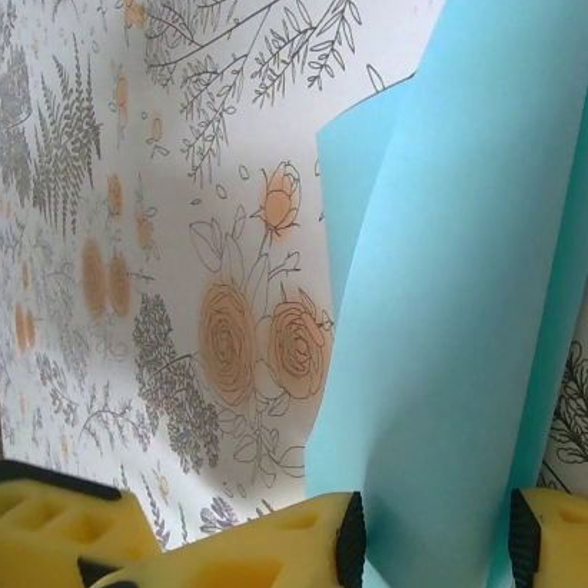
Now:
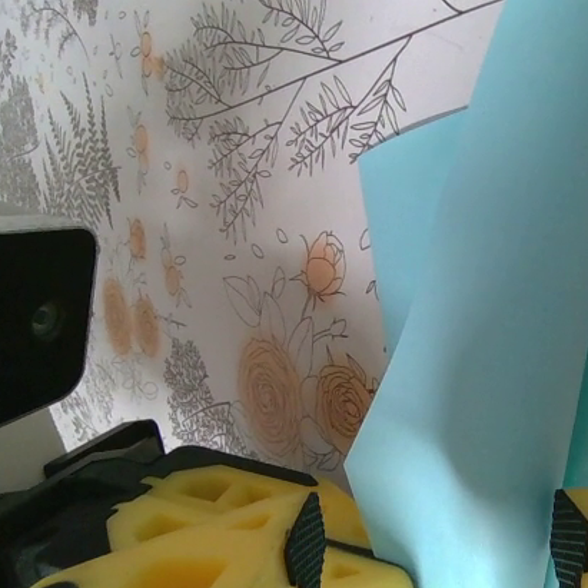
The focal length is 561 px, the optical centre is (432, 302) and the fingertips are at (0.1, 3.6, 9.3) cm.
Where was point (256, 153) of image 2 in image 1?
[224, 90]
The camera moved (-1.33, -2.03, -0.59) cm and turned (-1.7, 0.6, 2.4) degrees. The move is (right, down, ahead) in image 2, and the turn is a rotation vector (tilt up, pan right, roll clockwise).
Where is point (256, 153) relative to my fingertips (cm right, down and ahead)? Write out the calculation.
Match in image 1: (224, 90)
Lens distortion: small
Without the rotation = (224, 90) rotated by (1.7, -0.6, -2.4) degrees = (206, 79)
Disparity in y = 79 - 153 = -74 px
Pixels from centre = 79 - 302 = -223 px
Depth = (focal length · move down - pixels from centre · move ahead) / disparity = (561 · (-2.03) - (-223) · (-0.59)) / (-74) = (-1138.83 - 131.57) / (-74) = -1270.4 / (-74) = 17.2 cm
Right of the camera = (x - centre x) · depth / focal length = (256 - 432) · 17.2 / 561 = -5.4 cm
Down from the camera = (y - centre y) · depth / focal length = (153 - 302) · 17.2 / 561 = -4.6 cm
From the fingertips = (right, down, depth) - fingertips = (-5.4, -4.6, 17.2) - (0.1, 3.6, 9.3) = (-5.5, -8.2, 7.9) cm
Between the fingers? no
